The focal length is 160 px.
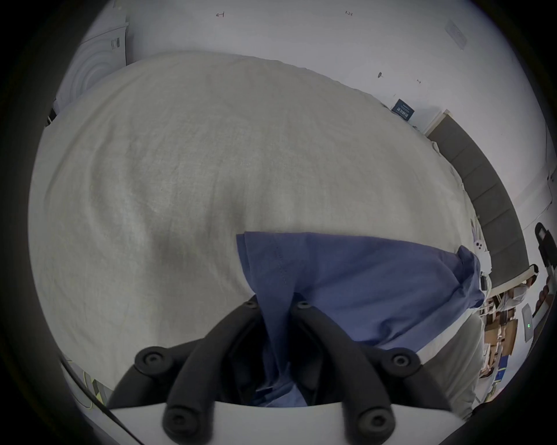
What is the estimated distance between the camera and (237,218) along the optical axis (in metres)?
0.136

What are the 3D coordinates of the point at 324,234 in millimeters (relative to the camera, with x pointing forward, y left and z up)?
(148, -42, -11)

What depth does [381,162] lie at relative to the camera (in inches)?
10.38

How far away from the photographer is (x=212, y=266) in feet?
0.375

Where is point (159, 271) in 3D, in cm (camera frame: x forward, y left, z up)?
(9.9, 9.0, -3.7)

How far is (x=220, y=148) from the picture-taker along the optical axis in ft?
0.544

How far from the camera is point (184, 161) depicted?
0.146 metres

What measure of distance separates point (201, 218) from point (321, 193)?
0.412ft

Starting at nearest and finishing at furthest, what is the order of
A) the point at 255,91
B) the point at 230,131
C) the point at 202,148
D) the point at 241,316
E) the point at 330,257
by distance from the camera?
1. the point at 241,316
2. the point at 330,257
3. the point at 202,148
4. the point at 230,131
5. the point at 255,91

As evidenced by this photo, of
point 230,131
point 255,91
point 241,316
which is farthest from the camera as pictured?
point 255,91

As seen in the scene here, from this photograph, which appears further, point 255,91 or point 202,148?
point 255,91

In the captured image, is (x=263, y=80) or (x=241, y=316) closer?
(x=241, y=316)

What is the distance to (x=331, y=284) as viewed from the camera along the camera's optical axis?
0.132m

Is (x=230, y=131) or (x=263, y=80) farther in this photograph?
(x=263, y=80)

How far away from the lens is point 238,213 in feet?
0.455

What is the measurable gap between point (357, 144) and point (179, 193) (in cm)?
29.6

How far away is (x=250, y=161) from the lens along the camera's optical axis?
16.8 centimetres

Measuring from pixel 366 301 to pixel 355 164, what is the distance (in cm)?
19.3

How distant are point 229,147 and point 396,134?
1.825ft

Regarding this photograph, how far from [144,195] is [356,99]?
0.746 metres

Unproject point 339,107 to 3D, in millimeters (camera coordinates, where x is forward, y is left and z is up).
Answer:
(337, -155, 300)

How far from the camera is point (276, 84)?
30.0 cm

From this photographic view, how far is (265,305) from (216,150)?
0.530 ft
